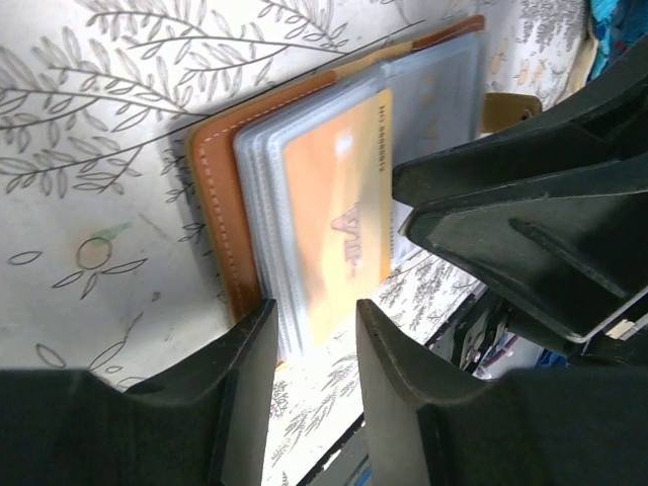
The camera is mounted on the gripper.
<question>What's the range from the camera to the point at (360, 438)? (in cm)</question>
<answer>27.4 cm</answer>
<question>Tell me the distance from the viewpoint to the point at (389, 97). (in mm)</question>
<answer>150 mm</answer>
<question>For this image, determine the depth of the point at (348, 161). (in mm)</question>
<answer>144 mm</answer>
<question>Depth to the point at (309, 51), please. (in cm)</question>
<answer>13.4 cm</answer>
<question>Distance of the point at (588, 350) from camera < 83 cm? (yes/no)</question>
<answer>yes</answer>
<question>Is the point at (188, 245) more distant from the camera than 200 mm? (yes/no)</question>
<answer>no</answer>
